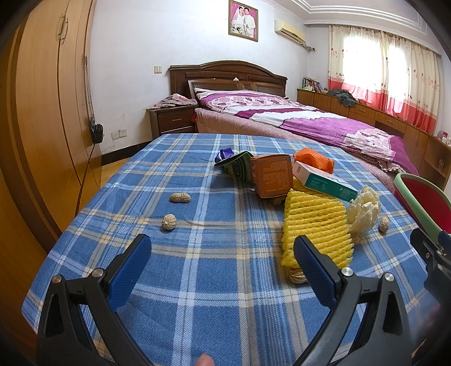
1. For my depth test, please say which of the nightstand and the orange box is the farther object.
nightstand
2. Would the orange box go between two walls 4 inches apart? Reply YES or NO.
YES
